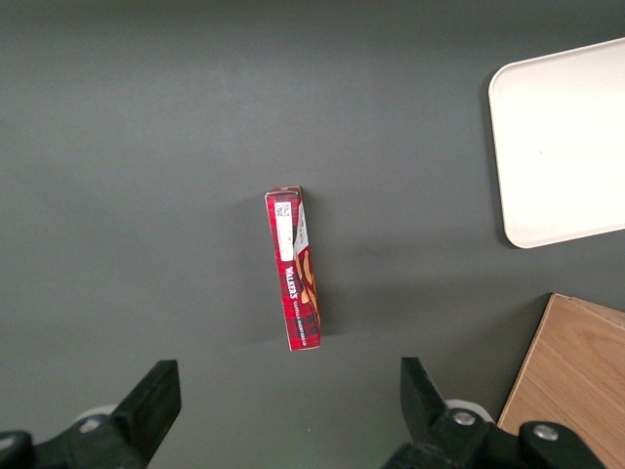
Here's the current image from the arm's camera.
- I'd like the distance from the camera to the point at (109, 380). [millimeters]
- 631 millimetres
- what is the distance from camera to the point at (401, 251) minus the distance to the point at (176, 412)
[millimeters]
- 440 millimetres
- From this vantage point, how far off is the point at (323, 56) in millimeters?
- 526 millimetres
- What depth would a depth sensor at the camera report for the point at (389, 41) in millimeters?
- 521 millimetres
